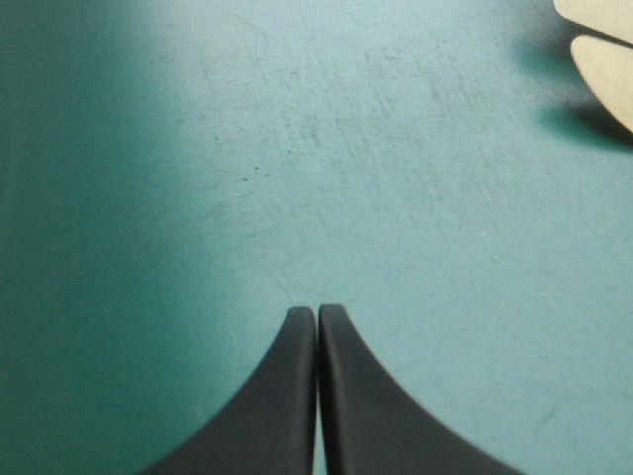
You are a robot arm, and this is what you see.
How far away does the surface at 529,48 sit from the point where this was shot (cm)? That's 44.9 centimeters.
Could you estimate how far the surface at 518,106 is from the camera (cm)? 40.6 centimeters.
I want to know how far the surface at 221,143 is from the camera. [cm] It's roughly 35.9 centimeters from the lens.
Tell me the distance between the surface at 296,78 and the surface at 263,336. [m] My estimate is 0.220 meters.
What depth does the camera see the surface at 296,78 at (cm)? The camera is 40.4 centimeters from the surface at 296,78.
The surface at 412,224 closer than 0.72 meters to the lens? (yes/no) yes
